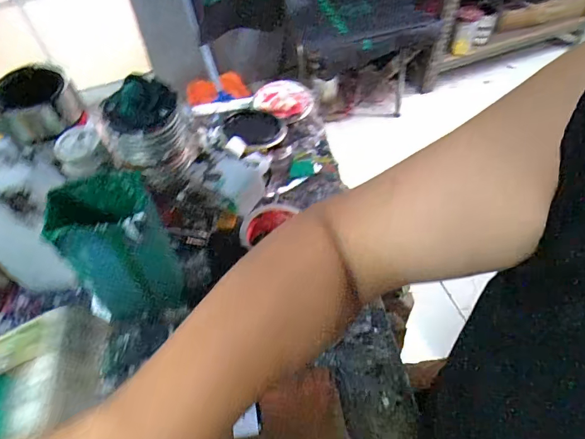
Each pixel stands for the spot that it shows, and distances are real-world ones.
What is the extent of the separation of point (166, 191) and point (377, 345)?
351mm

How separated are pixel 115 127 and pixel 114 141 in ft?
0.068

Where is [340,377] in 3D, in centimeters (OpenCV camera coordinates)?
(5.2, 17.7, 49.4)

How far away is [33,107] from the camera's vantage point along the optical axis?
56.2 centimetres

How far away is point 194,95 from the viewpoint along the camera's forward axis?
2.001 metres

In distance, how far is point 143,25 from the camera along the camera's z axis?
1.721 meters

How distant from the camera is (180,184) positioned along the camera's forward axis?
0.613 metres

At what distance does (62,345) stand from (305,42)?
1.624 meters

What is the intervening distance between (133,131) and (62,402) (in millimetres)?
384

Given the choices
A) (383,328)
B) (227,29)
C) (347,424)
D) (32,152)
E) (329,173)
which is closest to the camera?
(32,152)

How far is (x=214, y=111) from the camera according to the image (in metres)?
0.779

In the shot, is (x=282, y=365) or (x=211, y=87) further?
(x=211, y=87)

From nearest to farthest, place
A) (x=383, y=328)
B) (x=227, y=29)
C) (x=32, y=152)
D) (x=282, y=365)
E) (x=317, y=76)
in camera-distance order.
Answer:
1. (x=282, y=365)
2. (x=32, y=152)
3. (x=383, y=328)
4. (x=227, y=29)
5. (x=317, y=76)

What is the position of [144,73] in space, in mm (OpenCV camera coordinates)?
(-723, -712, 2043)

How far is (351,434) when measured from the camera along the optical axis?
0.463 metres

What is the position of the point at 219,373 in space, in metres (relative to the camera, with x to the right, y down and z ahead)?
(-0.040, 0.082, 0.231)

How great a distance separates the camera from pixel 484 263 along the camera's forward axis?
0.294 meters

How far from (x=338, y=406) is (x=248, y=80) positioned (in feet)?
5.783

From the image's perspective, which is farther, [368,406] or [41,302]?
[41,302]

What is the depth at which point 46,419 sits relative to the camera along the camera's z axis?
0.219 meters

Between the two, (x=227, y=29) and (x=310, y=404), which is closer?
(x=310, y=404)

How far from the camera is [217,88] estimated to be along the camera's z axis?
1952 mm

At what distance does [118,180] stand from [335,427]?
34.7 cm
